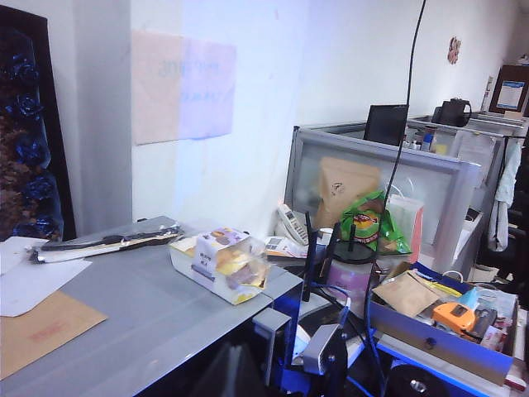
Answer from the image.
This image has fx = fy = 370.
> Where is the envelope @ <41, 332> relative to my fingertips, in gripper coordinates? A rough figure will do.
Left: 23 centimeters, down: 22 centimeters and forward: 20 centimeters.
